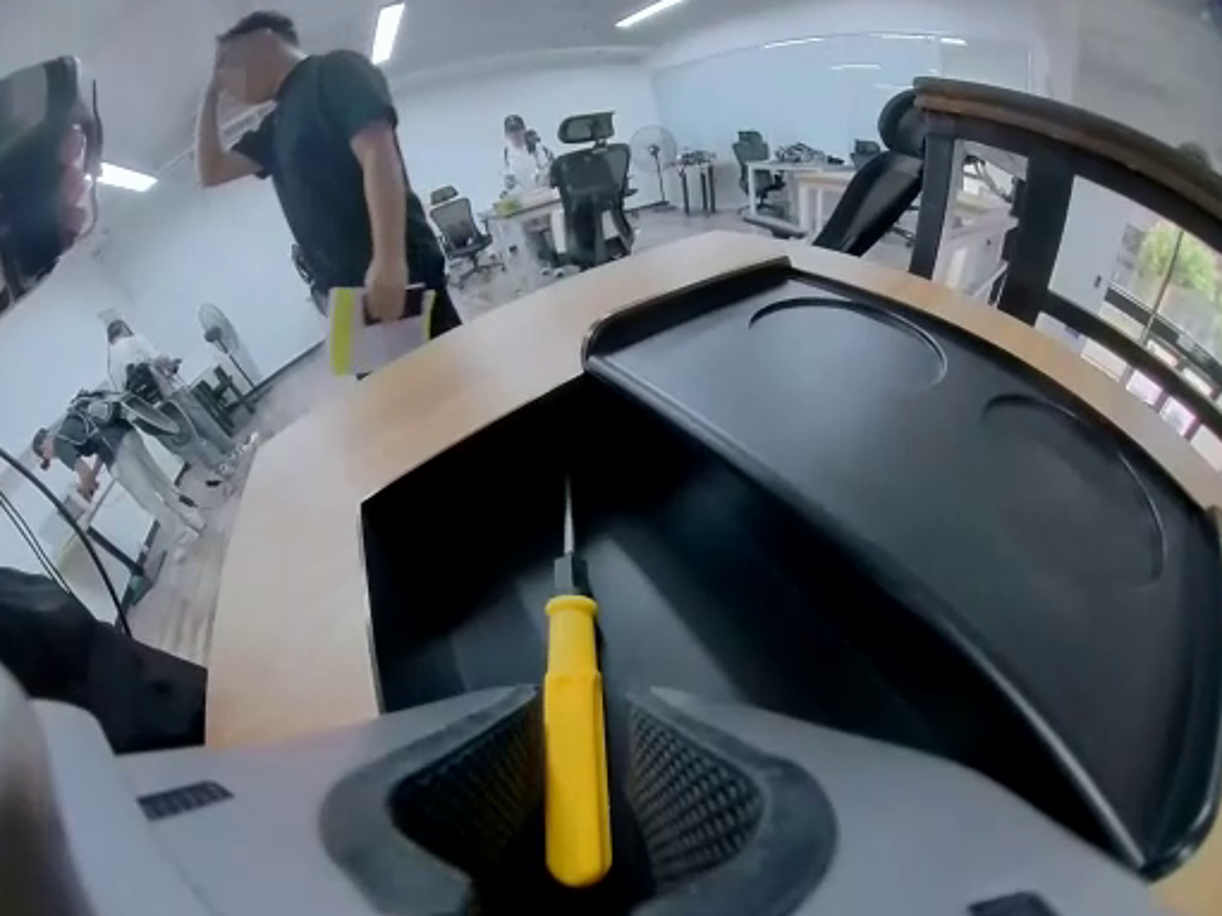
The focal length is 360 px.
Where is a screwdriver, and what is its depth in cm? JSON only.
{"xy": [572, 768], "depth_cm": 9.7}
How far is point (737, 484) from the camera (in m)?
0.103
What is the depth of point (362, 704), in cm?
14.4
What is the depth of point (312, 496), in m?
0.272
